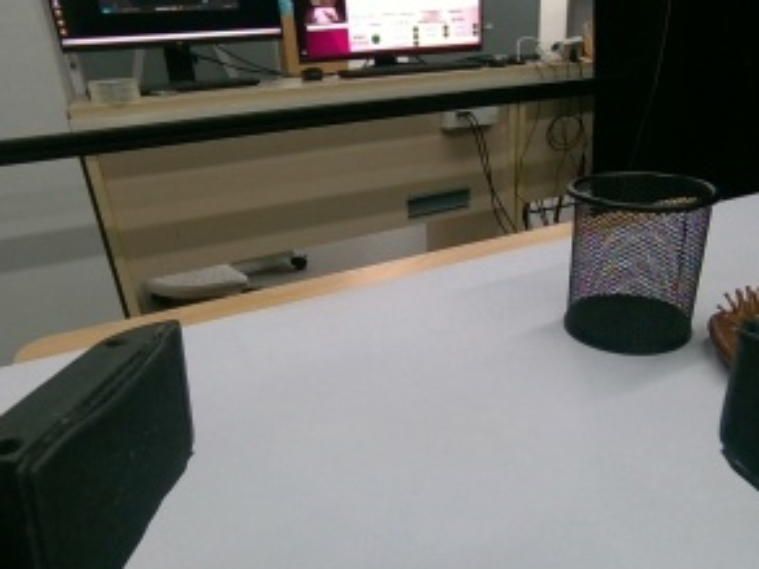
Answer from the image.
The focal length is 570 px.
If the camera were level and pointing due south, would the cup be toward the west or east?

West.

To blur out the cup for privacy, which half of the image should I blur, right or left?

Right.

